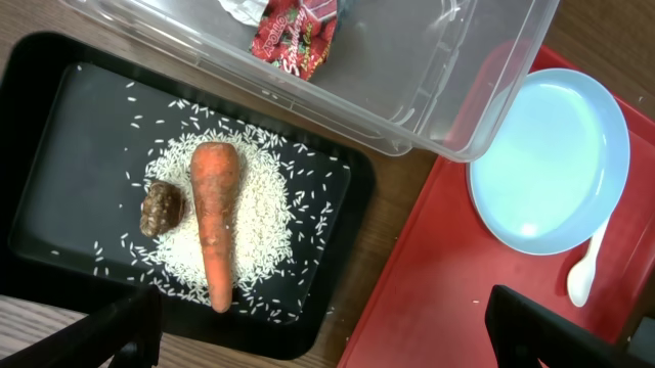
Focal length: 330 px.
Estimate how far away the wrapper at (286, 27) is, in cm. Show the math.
Physical span ≈ 5.7 cm
Edges: (261, 18), (330, 43)
Span in pixels = √((330 − 261)² + (43 − 18)²) = 73 px
Depth = focal length × physical span / span in pixels = 330 × 5.7 / 73 = 25.8 cm
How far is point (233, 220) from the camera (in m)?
0.29
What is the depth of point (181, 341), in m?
0.29
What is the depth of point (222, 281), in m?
0.27
